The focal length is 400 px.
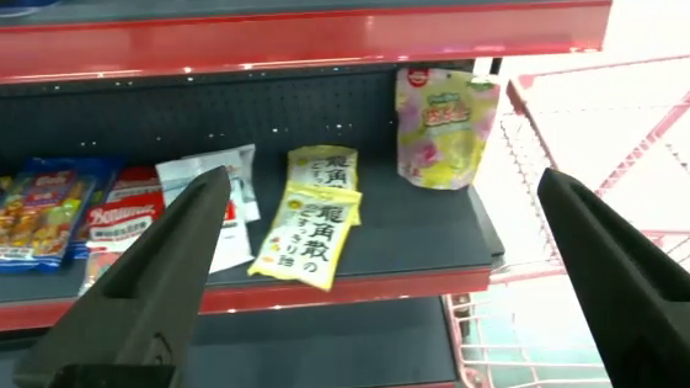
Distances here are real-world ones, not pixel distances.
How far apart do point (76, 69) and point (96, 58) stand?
19mm

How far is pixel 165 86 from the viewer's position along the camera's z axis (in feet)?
2.273

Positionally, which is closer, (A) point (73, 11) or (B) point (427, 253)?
(A) point (73, 11)

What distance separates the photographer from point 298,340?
95.5cm

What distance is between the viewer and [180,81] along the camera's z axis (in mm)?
689

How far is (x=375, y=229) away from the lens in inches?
26.91

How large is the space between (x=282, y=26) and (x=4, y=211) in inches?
26.33

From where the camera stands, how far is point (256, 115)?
744 millimetres

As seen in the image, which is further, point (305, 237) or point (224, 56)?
point (305, 237)

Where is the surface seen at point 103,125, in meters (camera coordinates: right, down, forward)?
(-0.437, -0.125, 0.741)

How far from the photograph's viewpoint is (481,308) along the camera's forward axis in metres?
1.098

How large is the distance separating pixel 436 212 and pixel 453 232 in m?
0.048

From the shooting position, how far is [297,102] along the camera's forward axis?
73.1cm

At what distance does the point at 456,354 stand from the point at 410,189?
17.00 inches

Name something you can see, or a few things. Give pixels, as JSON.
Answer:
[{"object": "red wire cart", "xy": [575, 133]}]

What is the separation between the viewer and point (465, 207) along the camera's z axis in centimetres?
70.6

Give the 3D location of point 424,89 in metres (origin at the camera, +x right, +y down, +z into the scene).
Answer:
(0.130, -0.170, 0.659)

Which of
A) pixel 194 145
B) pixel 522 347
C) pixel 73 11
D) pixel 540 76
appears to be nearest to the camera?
pixel 73 11
